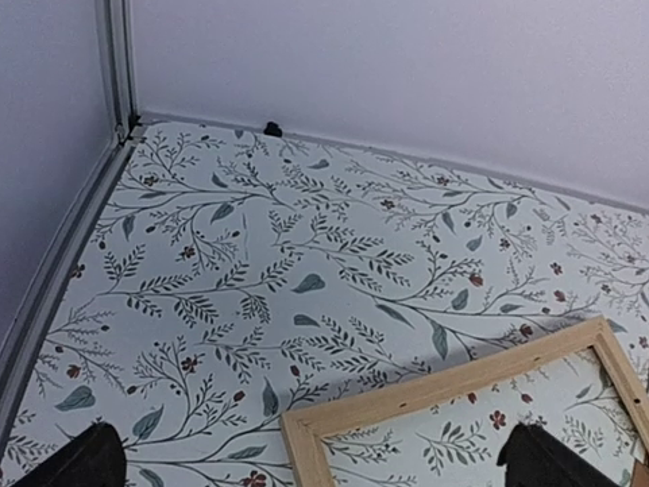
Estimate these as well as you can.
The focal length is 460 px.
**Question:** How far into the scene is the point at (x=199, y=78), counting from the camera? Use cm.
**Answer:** 52.5cm.

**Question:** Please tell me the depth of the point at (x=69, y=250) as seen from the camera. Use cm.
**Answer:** 40.8cm.

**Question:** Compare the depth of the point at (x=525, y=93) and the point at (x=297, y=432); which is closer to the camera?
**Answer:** The point at (x=297, y=432).

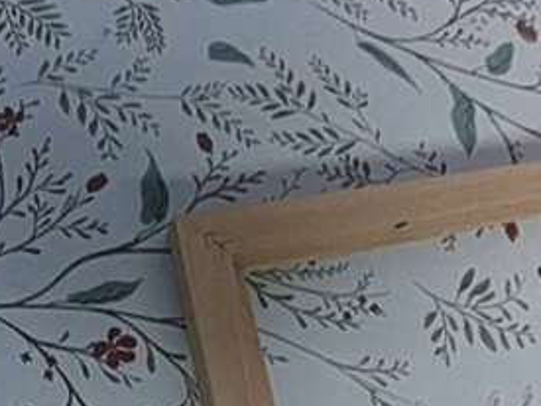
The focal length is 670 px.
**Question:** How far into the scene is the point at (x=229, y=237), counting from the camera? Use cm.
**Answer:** 25.1cm.

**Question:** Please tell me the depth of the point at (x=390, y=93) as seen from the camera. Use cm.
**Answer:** 32.6cm.

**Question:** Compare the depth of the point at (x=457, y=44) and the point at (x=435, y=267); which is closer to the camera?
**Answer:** The point at (x=435, y=267).

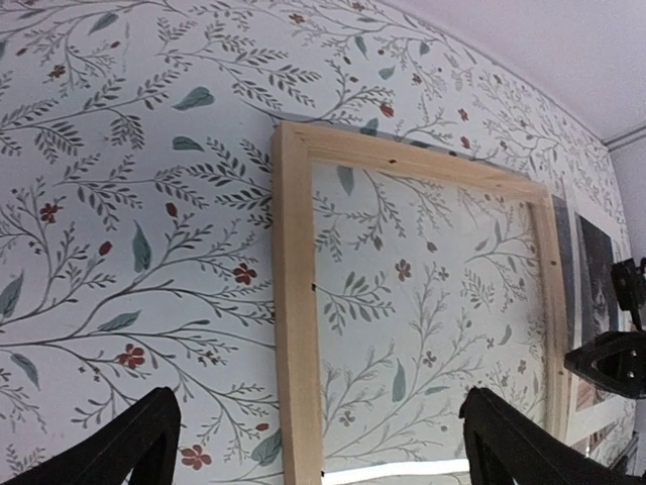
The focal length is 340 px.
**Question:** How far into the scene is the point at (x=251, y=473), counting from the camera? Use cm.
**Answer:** 18.9cm.

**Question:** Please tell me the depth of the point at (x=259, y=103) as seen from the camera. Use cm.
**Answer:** 25.2cm.

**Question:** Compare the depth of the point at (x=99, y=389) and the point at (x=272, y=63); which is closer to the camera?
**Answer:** The point at (x=99, y=389).

